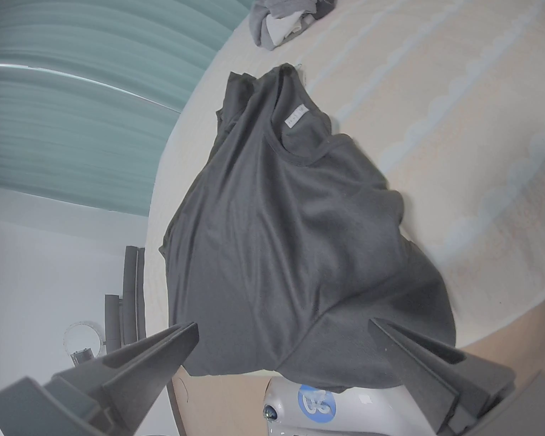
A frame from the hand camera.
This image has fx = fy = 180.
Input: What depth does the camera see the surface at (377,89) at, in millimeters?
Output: ~143mm
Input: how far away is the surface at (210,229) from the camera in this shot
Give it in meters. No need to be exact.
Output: ~0.32m
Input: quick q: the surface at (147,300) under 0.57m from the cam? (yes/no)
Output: no
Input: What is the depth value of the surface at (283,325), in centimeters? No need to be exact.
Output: ~16cm
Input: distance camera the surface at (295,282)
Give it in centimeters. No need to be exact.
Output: ~17cm
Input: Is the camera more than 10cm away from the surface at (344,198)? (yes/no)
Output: yes
